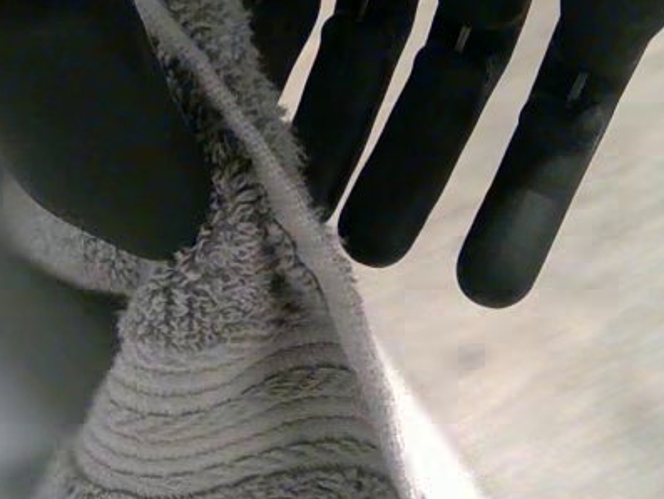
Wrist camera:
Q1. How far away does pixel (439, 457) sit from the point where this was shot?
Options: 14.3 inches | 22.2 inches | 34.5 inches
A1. 22.2 inches

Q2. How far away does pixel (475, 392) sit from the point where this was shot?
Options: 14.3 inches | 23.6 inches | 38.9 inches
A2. 23.6 inches

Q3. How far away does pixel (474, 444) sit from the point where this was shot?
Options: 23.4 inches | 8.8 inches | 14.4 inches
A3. 23.4 inches

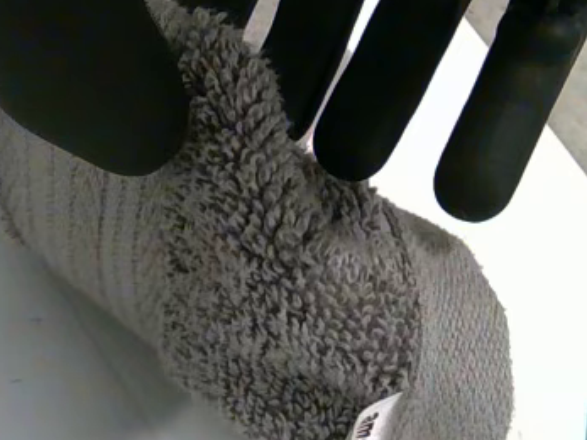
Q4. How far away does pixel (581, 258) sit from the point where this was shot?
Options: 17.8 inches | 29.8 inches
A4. 17.8 inches

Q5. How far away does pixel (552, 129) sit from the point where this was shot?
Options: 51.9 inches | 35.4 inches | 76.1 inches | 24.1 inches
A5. 24.1 inches

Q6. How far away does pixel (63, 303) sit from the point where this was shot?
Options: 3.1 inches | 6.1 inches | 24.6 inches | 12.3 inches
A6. 6.1 inches

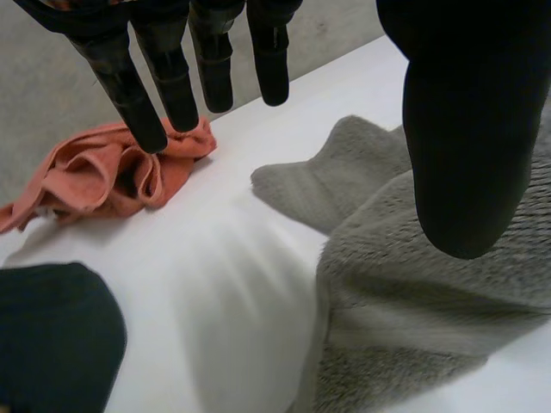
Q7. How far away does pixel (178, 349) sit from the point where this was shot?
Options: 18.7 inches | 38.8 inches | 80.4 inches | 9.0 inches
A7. 9.0 inches

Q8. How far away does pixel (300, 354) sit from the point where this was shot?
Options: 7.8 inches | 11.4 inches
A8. 7.8 inches

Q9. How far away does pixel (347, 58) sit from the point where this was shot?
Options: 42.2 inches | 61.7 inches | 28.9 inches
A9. 28.9 inches

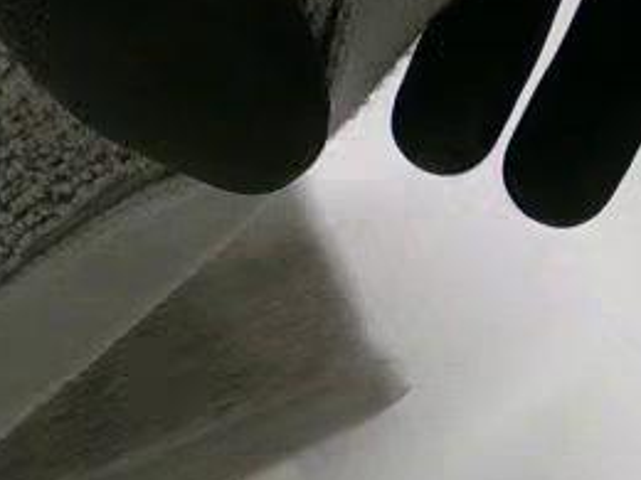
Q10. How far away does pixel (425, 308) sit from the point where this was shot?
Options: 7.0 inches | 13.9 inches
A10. 13.9 inches

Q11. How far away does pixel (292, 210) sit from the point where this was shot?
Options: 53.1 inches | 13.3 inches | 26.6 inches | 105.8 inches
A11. 13.3 inches

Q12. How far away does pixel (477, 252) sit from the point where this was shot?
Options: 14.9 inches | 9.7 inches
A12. 14.9 inches

